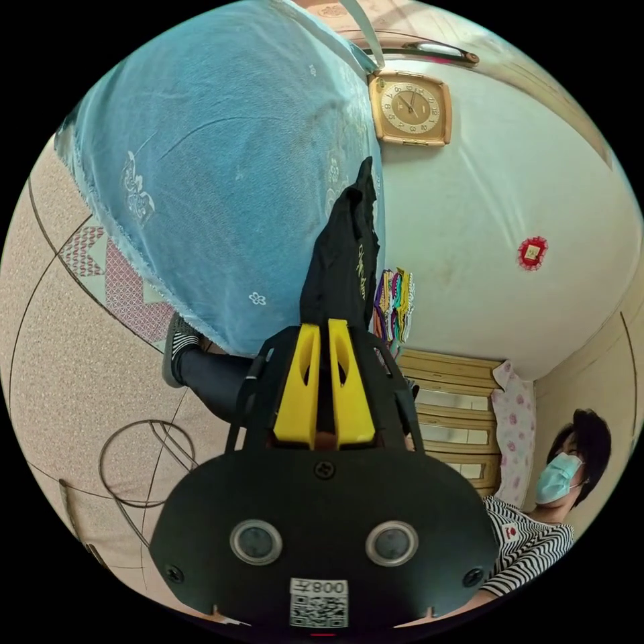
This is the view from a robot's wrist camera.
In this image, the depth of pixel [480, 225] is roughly 0.9 m.
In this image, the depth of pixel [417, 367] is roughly 2.4 m.
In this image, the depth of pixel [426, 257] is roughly 1.4 m.
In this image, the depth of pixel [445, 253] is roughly 1.3 m.
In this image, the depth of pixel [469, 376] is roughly 2.1 m.
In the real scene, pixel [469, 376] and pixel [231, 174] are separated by 3.0 m, point to point.
